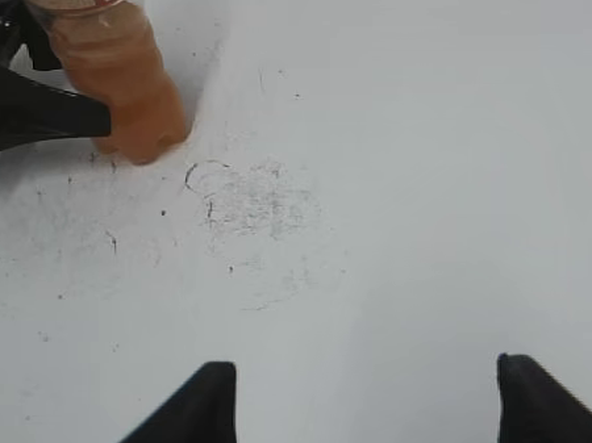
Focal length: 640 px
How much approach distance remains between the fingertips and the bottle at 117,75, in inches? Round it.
Looks like 11 in.

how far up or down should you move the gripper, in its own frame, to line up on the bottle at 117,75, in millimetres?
You'd move 26 mm up.

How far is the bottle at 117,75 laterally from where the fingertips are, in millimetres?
Should be 131 mm left.

